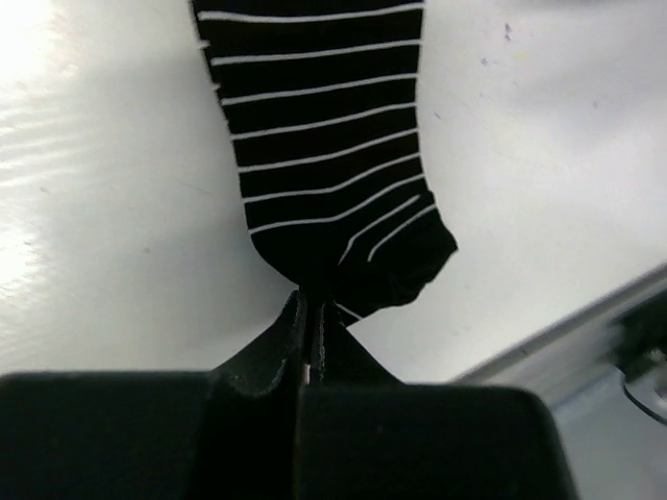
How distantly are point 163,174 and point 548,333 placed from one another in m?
0.26

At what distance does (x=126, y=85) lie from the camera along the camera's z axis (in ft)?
0.40

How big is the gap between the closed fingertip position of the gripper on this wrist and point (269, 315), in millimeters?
33

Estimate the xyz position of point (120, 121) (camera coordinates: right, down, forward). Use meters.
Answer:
(-0.066, -0.041, 0.126)

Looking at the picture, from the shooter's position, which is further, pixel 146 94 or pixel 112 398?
pixel 146 94

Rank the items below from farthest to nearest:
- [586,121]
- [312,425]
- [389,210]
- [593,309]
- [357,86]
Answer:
[593,309] > [586,121] > [389,210] > [357,86] > [312,425]

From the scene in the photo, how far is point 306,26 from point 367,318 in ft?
0.41

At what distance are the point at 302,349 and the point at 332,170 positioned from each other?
8.3 cm

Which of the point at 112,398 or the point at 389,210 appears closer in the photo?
the point at 112,398

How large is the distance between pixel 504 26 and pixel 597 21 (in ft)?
0.19

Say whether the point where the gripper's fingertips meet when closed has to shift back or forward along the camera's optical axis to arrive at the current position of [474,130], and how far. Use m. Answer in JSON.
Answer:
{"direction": "forward", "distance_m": 0.035}

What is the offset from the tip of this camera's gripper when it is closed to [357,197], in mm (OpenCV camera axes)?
(16, -40, 14)

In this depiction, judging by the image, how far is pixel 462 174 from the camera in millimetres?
190

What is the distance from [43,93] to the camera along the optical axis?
0.12 m

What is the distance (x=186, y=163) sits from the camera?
0.453 feet

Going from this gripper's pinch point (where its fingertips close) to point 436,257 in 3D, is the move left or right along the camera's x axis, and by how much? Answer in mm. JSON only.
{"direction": "right", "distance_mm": 50}

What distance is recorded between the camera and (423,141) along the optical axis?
0.573ft

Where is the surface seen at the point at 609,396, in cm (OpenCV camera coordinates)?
(23.1, 12.0, 33.6)

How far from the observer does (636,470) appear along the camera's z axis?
43.2cm

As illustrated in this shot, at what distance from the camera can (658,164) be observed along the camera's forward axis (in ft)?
0.84

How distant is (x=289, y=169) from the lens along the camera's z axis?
148 mm

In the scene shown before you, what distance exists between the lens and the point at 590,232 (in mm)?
250

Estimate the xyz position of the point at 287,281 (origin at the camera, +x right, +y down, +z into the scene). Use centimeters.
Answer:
(-1.9, 1.2, 17.2)

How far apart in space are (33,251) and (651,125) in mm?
314

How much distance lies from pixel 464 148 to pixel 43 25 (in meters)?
0.16

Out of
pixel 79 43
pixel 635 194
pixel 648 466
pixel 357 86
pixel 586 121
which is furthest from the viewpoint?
pixel 648 466

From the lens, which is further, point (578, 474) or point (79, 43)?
point (578, 474)
